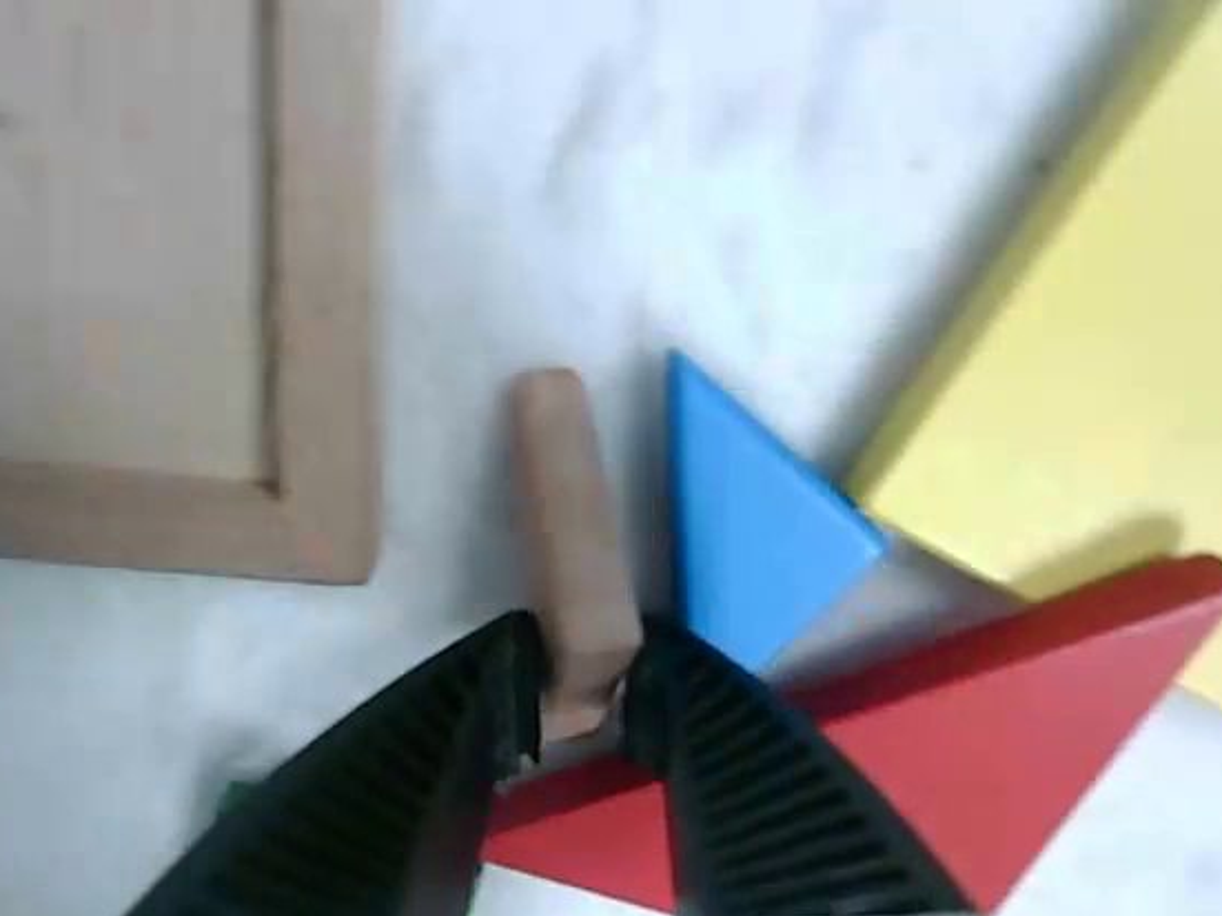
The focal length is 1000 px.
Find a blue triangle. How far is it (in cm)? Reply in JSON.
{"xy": [770, 542], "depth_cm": 12.0}
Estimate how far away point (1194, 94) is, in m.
0.105
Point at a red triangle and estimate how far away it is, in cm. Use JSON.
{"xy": [992, 721], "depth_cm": 12.1}
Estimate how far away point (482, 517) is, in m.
0.129
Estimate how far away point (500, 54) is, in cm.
11.4
